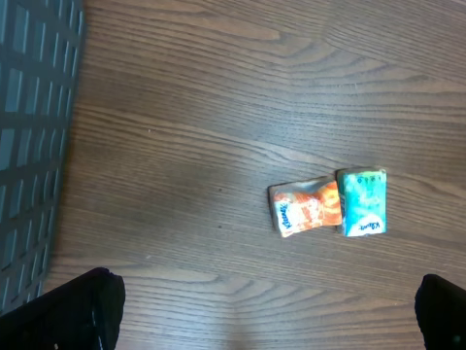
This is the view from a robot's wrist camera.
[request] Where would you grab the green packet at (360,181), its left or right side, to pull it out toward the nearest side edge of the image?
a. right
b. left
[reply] a
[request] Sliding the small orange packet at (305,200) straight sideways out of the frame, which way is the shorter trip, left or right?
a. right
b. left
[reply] a
